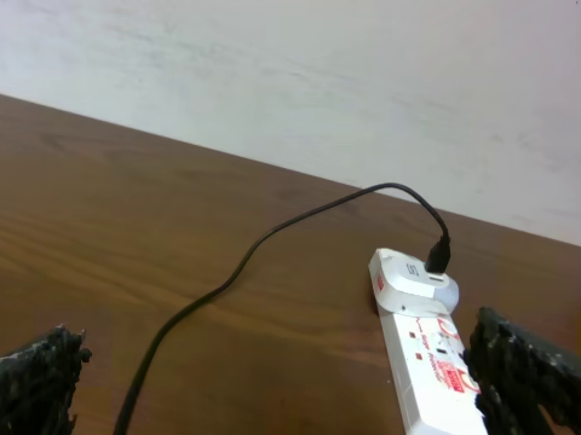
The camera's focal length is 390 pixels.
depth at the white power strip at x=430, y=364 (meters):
0.300
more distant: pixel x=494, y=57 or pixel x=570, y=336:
pixel x=494, y=57
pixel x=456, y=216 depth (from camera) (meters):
0.644
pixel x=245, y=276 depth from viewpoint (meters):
0.369
